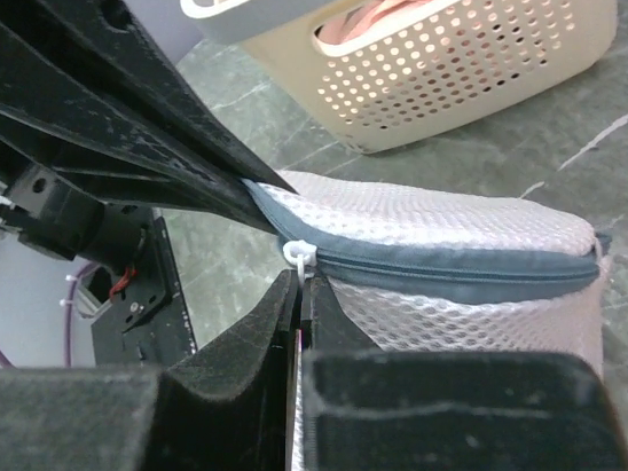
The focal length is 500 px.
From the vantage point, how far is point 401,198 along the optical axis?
172mm

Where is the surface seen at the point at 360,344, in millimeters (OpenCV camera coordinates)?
(8, 19, 88)

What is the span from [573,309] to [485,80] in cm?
22.8

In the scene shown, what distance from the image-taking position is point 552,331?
0.163 metres

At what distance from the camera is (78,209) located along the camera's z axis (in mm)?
477

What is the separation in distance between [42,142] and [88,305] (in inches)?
18.07

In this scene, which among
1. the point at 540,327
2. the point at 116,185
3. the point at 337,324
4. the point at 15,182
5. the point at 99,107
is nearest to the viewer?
the point at 337,324

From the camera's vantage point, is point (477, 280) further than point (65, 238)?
No

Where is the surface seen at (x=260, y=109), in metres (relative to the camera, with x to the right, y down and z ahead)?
(-0.060, -0.142, 0.558)

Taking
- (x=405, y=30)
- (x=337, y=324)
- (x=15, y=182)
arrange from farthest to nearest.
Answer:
(x=15, y=182) → (x=405, y=30) → (x=337, y=324)

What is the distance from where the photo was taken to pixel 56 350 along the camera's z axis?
575 mm

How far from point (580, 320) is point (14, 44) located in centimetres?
19.0

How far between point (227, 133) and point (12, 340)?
627 millimetres

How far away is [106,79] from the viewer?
13.9 centimetres

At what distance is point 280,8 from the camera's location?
10.95 inches

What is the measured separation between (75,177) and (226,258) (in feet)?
1.033

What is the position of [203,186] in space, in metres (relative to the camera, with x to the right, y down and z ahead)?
(-0.034, -0.015, 0.153)

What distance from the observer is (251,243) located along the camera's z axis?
481 millimetres

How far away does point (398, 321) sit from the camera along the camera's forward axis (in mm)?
150

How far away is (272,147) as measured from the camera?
1.711 ft

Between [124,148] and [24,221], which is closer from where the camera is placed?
[124,148]

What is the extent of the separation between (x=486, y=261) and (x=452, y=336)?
0.025 m
